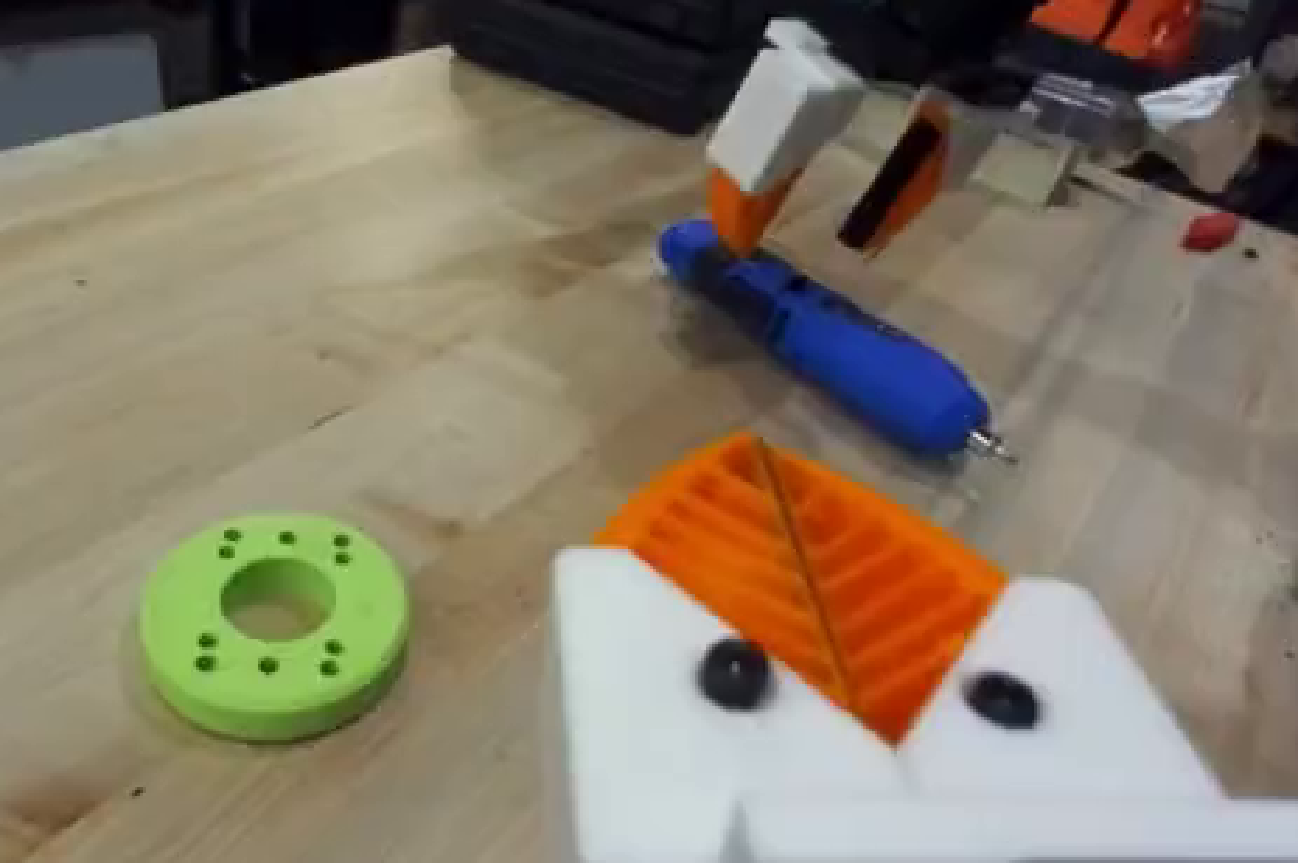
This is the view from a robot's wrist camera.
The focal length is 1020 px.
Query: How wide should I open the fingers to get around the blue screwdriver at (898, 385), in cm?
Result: Looks like 4 cm.
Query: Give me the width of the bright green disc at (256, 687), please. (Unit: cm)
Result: 9 cm or so.
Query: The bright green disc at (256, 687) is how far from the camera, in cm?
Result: 31 cm or so.
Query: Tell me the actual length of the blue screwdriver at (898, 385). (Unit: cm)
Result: 22 cm end to end.
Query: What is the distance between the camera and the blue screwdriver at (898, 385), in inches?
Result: It's roughly 19 in from the lens.
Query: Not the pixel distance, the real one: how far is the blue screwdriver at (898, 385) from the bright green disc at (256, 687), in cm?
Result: Best guess: 32 cm.
